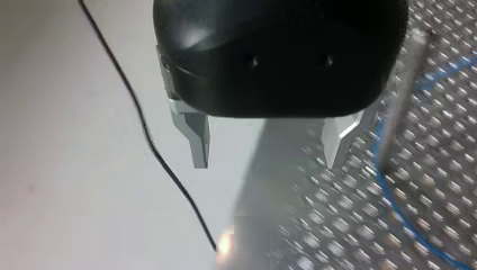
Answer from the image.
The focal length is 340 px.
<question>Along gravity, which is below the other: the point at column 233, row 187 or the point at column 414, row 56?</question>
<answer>point at column 233, row 187</answer>
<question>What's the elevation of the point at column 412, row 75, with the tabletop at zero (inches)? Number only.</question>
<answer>5.1</answer>
